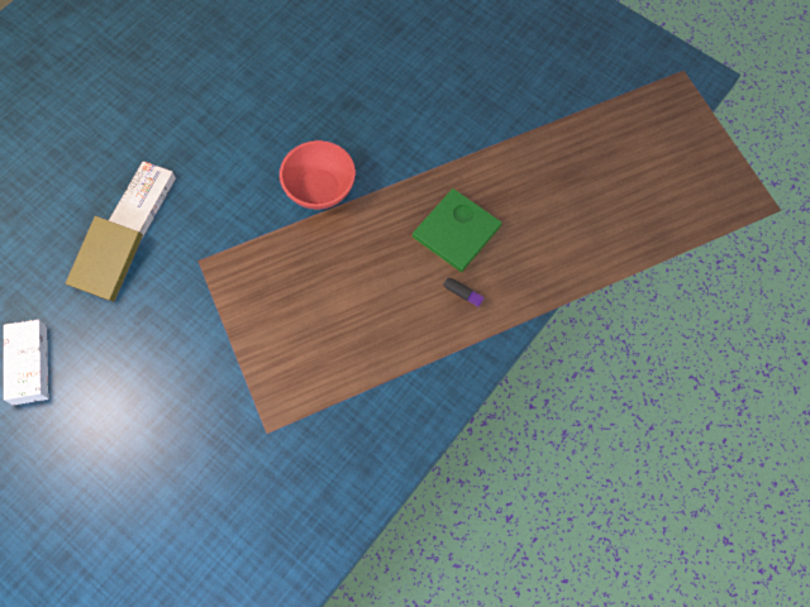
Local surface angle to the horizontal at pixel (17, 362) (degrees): 0
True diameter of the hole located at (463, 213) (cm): 2.5
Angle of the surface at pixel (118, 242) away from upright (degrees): 77
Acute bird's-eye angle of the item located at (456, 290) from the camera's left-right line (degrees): 33
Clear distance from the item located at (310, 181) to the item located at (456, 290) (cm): 15.6
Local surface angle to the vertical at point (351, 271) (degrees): 90
